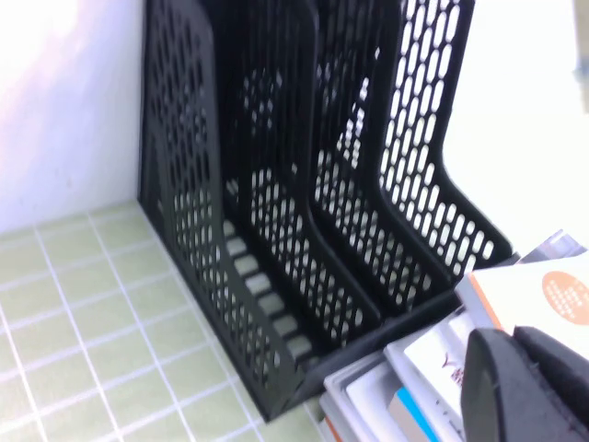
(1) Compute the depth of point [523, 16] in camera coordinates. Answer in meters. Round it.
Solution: 0.58
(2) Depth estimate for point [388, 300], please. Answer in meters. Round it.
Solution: 0.57
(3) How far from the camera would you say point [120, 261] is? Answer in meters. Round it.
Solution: 0.56
